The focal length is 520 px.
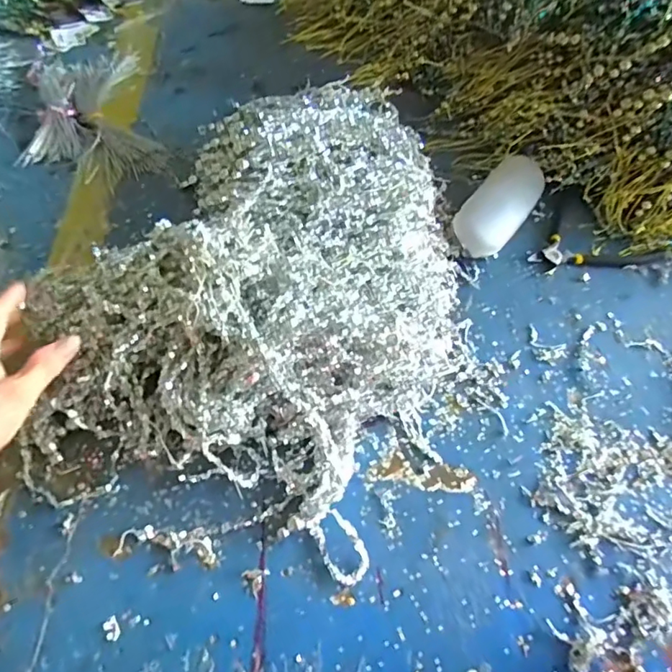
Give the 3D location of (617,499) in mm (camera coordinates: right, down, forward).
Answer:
(224, 130, 411)

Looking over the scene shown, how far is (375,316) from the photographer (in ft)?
1.30

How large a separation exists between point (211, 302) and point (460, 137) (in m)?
0.45

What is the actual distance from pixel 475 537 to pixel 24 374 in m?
0.34

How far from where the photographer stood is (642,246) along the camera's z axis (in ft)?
1.85

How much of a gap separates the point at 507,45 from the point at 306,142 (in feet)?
1.03

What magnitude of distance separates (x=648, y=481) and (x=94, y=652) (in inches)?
16.89

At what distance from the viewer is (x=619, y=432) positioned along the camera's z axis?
44.5cm

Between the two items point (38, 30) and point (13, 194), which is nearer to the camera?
point (13, 194)

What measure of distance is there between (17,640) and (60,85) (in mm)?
622

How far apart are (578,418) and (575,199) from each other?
0.28m

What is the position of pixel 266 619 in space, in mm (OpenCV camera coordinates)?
(-47, 193, 352)

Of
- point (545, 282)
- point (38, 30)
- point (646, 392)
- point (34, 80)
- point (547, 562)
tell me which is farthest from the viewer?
point (38, 30)

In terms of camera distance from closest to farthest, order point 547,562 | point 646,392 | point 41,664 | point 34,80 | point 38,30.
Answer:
point 41,664 → point 547,562 → point 646,392 → point 34,80 → point 38,30

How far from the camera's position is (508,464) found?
425 millimetres

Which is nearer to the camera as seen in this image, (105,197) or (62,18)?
(105,197)

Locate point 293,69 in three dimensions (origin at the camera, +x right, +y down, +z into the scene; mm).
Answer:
(-62, -394, 763)

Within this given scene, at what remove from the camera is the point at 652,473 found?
0.42 metres

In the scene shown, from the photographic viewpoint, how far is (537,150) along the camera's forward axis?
61.5 cm

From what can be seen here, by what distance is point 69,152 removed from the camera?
0.61 meters

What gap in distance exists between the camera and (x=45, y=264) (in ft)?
1.71

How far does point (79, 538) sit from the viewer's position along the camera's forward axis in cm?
37.5

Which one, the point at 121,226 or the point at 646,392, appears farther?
the point at 121,226
